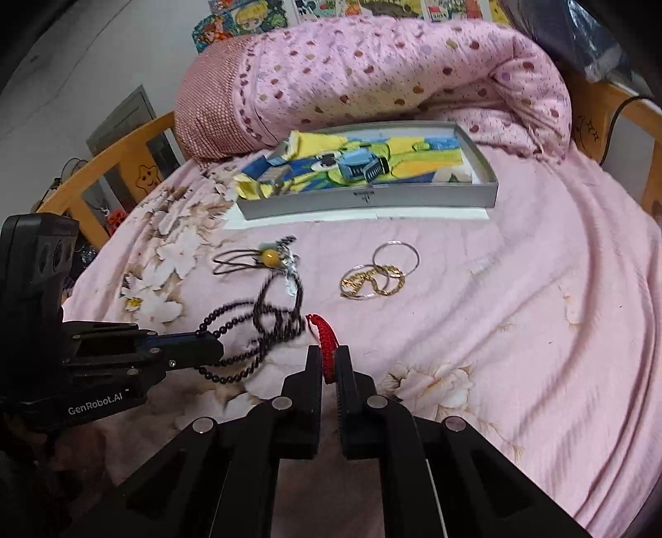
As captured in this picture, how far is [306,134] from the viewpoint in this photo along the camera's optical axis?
0.450m

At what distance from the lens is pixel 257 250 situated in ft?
0.878

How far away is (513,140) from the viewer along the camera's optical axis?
296mm

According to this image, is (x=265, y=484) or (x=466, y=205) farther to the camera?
(x=466, y=205)

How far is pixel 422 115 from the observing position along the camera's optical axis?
0.400 m

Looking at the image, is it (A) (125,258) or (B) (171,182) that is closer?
(A) (125,258)

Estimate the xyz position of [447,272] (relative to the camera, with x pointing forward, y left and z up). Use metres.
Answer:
(0.209, -0.108, 0.015)

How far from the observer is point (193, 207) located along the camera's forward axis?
17.29 inches

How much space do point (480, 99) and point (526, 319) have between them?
0.451m

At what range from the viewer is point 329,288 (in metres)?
0.233

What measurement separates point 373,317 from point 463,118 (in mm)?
436

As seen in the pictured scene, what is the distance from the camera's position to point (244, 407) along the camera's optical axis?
173 mm

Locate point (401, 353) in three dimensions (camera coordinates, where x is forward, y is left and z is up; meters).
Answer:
(0.176, -0.054, -0.047)

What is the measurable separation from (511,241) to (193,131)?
27.19 inches

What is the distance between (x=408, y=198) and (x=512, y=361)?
209 mm

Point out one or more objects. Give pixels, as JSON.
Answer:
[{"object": "rolled pink dotted quilt", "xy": [372, 70]}, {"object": "red braided bracelet", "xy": [325, 337]}]

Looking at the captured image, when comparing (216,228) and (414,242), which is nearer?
(414,242)

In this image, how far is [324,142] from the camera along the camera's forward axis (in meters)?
0.450
